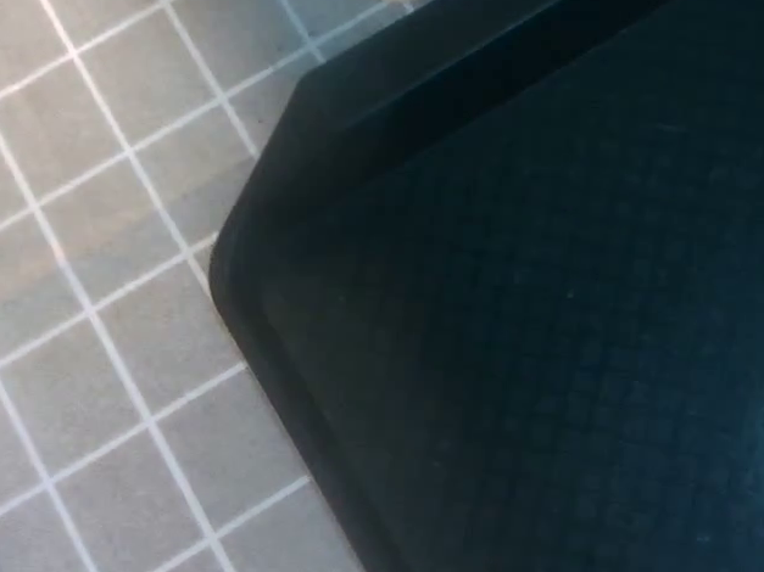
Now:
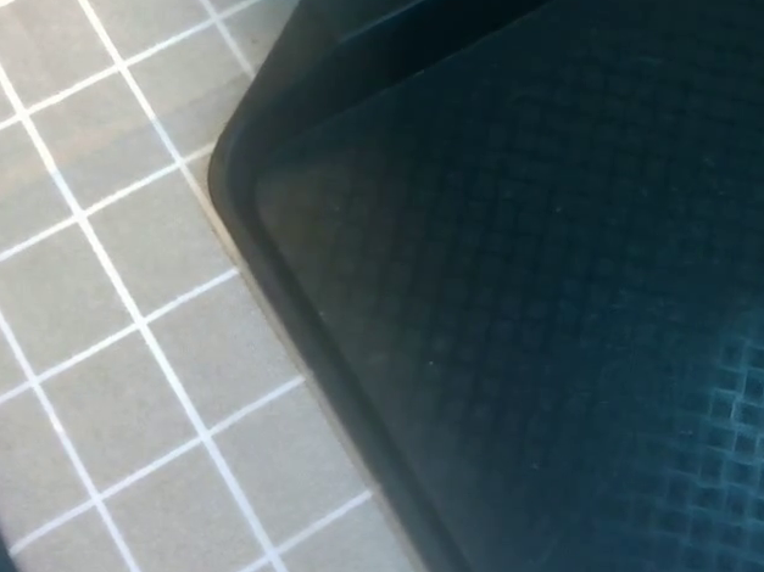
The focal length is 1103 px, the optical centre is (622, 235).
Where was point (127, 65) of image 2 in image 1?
[134, 150]
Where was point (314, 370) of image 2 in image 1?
[318, 471]
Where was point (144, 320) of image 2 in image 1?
[153, 419]
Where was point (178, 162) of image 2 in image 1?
[185, 252]
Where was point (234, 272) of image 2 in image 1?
[240, 367]
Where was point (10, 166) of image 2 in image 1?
[23, 260]
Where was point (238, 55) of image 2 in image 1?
[243, 136]
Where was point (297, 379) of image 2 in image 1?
[302, 479]
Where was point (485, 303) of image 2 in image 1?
[493, 398]
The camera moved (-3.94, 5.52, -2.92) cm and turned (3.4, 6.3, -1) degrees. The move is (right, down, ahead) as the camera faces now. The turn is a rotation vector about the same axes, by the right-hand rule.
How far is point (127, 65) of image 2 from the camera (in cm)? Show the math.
Same point in image 1: (134, 150)
Lens distortion: small
With the camera's turn undone = (134, 150) rotated by (-3.4, -6.3, 1) degrees = (-16, 203)
Shift in x = -16 - 127 = -143 px
Pixels from centre = -16 - 622 = -638 px
Depth = (focal length * move right - pixels from centre * move ahead) / shift = (1103 * (-3.94) - (-638) * (-2.92)) / (-143) = (-4345.82 - 1862.96) / (-143) = -6208.78 / (-143) = 43.4 cm
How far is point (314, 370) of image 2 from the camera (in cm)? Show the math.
Same point in image 1: (318, 471)
Lens distortion: small
With the camera's turn undone = (318, 471) rotated by (-3.4, -6.3, 1) degrees = (172, 544)
Shift in y = 544 - 370 = 174 px
Pixels from centre = 544 - 235 = 309 px
Depth = (focal length * move down - pixels from centre * move ahead) / shift = (1103 * 5.52 - 309 * (-2.92)) / 174 = (6088.56 - (-902.28)) / 174 = 6990.84 / 174 = 40.2 cm
